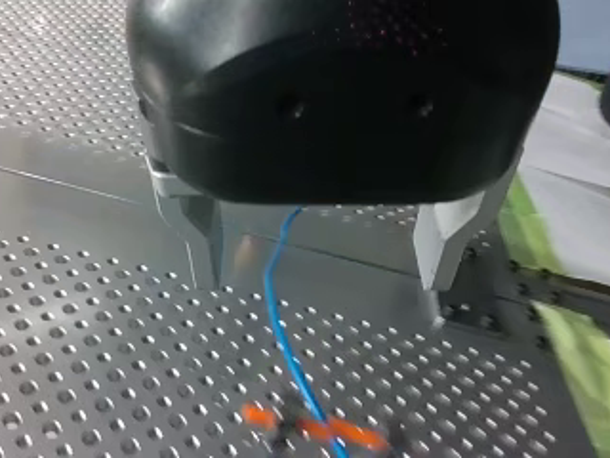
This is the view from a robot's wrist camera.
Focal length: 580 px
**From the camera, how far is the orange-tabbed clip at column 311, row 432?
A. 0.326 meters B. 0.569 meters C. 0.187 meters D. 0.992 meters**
A. 0.326 meters

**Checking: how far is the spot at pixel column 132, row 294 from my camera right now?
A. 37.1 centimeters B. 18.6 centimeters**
A. 37.1 centimeters

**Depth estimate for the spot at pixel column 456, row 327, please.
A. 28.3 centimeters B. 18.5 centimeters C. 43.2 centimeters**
C. 43.2 centimeters

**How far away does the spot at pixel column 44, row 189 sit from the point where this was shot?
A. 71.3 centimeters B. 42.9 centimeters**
B. 42.9 centimeters

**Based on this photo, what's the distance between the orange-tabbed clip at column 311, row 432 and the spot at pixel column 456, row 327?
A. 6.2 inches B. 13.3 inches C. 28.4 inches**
A. 6.2 inches

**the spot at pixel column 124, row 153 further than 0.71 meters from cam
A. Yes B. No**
B. No

